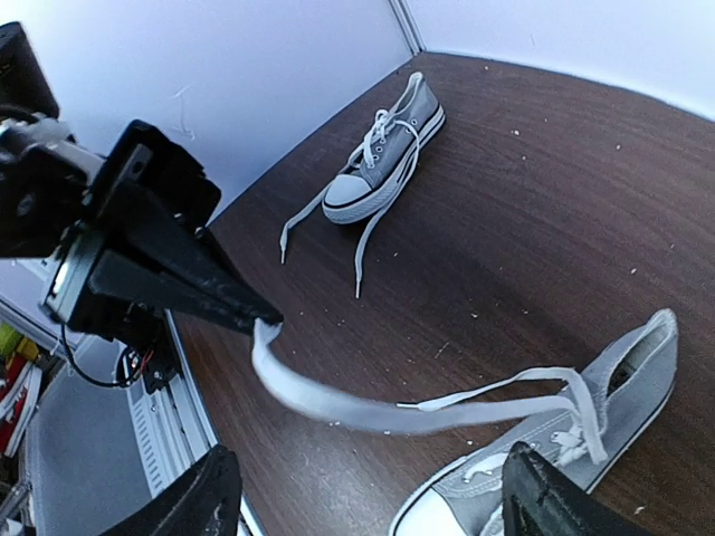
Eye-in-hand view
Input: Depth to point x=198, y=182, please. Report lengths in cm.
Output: 18.7 cm
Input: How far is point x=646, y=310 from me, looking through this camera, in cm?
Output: 26.4 cm
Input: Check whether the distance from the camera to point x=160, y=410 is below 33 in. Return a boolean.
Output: true
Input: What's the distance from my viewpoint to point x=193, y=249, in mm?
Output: 140 mm
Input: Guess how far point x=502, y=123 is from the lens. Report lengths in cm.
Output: 48.2 cm
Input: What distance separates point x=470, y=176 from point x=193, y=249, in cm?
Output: 37.9 cm
